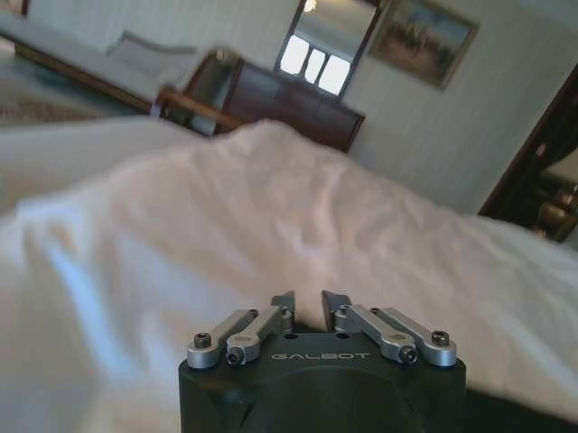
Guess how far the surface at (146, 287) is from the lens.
approximately 0.25 metres
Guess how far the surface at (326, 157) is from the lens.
approximately 1.32 metres
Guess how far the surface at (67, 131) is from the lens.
approximately 0.96 metres
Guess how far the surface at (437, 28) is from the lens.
approximately 3.12 metres
